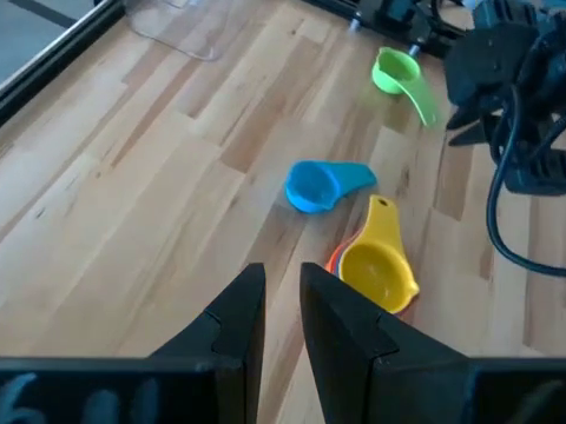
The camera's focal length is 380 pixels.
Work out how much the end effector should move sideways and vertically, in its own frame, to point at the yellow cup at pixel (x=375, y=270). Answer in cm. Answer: Right 11.2 cm; down 12.4 cm
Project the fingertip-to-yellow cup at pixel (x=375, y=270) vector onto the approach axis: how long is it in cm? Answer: About 24.0 cm
